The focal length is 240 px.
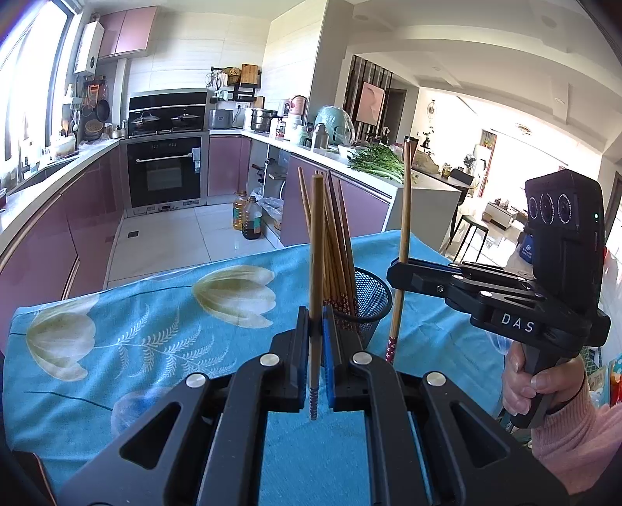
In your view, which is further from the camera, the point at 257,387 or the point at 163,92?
the point at 163,92

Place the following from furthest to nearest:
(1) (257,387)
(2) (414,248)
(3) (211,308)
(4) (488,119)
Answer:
(4) (488,119) > (2) (414,248) > (3) (211,308) > (1) (257,387)

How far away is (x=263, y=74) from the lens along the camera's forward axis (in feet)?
7.42

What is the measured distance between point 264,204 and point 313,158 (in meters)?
0.75

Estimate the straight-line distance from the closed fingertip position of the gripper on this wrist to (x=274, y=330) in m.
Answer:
0.19

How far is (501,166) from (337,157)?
5326mm

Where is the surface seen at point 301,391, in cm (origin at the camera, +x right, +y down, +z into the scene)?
(-0.4, 4.6, 6.9)

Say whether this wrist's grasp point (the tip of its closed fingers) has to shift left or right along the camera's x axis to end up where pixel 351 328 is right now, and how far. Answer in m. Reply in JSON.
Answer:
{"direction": "right", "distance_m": 0.038}

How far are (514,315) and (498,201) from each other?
5.34m

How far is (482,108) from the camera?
364.1cm

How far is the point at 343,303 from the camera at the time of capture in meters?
0.26

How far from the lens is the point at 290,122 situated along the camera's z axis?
1.72m

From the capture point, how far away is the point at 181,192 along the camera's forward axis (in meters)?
2.12

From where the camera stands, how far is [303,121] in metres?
1.72

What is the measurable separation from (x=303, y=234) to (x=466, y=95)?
168.52 inches

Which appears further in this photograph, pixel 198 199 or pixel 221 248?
pixel 198 199

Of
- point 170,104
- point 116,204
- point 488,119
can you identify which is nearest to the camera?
point 116,204

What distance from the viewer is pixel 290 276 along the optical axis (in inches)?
15.51

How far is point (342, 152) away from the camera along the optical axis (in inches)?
46.14

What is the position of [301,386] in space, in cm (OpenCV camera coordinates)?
(-0.4, 4.5, 7.1)

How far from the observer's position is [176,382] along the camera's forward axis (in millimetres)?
203

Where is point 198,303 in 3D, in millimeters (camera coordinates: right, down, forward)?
(-162, 73, 303)

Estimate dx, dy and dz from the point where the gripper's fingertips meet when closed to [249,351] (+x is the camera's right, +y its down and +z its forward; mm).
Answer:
(-77, 86, 135)

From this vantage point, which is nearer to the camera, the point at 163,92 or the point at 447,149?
the point at 163,92

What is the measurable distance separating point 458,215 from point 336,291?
10.063 feet

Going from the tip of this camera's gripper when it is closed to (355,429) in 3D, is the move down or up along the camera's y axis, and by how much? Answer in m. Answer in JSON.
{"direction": "down", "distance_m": 0.151}

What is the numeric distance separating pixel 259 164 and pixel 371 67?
2989 mm
